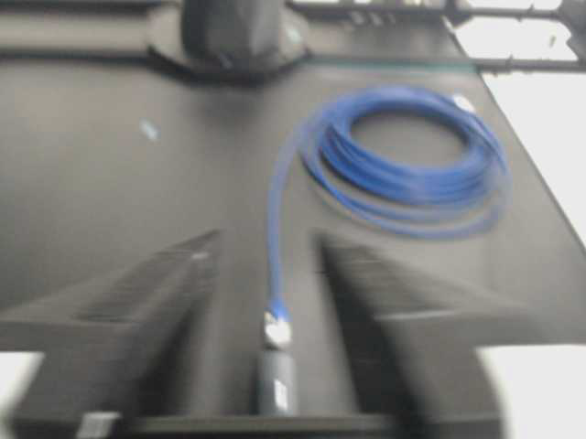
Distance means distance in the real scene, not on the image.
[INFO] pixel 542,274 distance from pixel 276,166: 170 millimetres.
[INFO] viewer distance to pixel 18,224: 315 millimetres.
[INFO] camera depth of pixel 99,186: 347 millimetres.
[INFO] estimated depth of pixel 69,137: 389 millimetres.
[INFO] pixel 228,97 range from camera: 453 millimetres.
